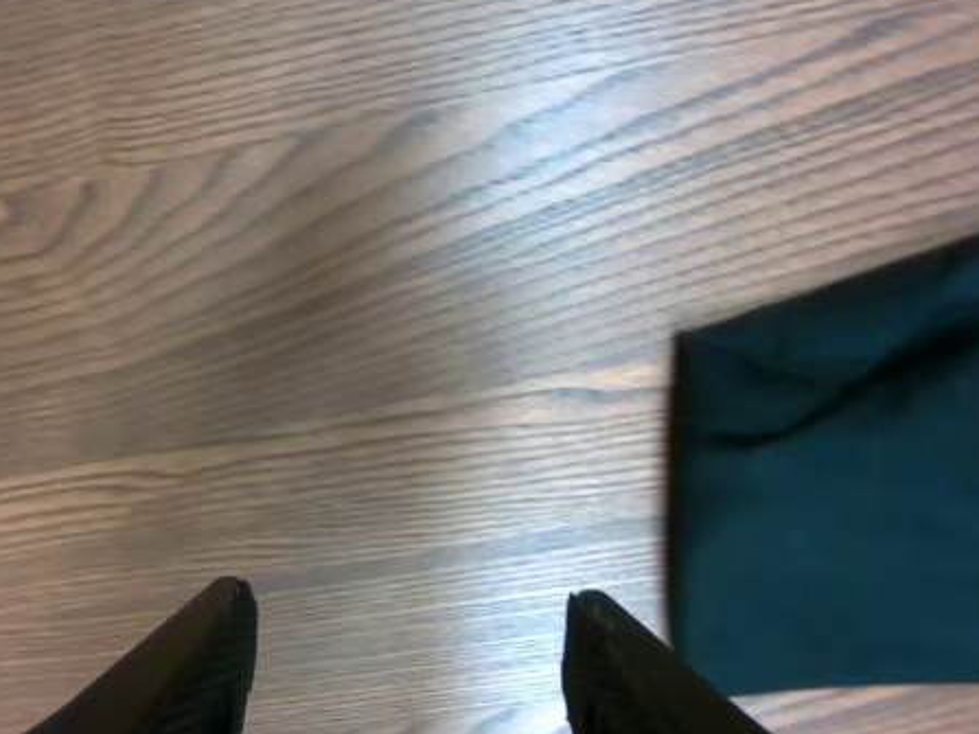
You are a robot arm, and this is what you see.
Is the cloth seen at (x=890, y=461) less than 15 cm from where the fingers end? True or false?
false
